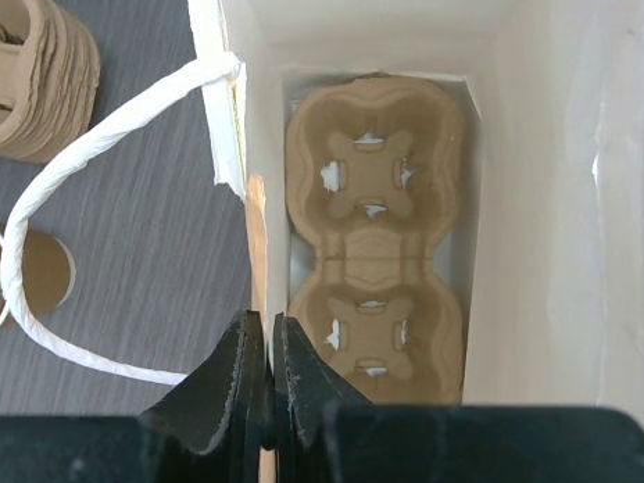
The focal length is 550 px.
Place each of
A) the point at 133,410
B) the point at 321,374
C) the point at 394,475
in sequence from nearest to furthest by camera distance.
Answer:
the point at 394,475 < the point at 321,374 < the point at 133,410

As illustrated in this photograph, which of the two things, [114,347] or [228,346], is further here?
[114,347]

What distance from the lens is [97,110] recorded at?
1.344 feet

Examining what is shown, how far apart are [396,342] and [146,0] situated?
31.0 centimetres

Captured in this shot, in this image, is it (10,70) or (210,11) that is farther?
(10,70)

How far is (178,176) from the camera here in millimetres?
400

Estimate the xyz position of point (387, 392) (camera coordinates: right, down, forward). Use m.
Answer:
(0.037, 0.086, 0.311)

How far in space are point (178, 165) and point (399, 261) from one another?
0.616 ft

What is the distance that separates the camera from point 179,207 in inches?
15.73

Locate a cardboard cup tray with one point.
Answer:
[378,239]

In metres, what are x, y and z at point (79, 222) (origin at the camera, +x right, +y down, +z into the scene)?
(-0.189, -0.015, 0.411)

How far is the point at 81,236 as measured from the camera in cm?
41.0

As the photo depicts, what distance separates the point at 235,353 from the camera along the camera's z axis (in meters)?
0.109

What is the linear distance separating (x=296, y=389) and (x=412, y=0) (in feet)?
0.669

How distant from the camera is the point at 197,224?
398 mm

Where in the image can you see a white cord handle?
[47, 178]

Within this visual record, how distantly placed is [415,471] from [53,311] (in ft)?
1.445

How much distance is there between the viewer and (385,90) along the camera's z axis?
292 mm

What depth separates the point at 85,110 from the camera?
1.189 feet
